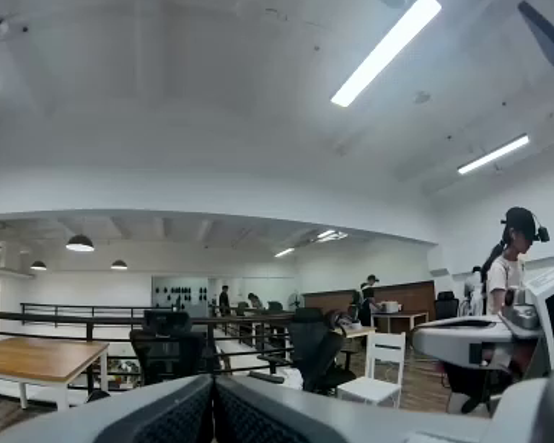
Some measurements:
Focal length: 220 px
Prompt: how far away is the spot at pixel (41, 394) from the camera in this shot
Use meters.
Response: About 0.869 m

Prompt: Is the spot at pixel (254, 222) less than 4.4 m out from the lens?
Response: Yes

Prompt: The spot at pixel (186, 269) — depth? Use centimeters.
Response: About 605.4 cm

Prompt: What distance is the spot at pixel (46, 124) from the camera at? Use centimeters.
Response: About 183.4 cm

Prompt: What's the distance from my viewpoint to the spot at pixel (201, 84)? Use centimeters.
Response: About 256.1 cm

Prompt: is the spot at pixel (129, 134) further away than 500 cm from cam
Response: No

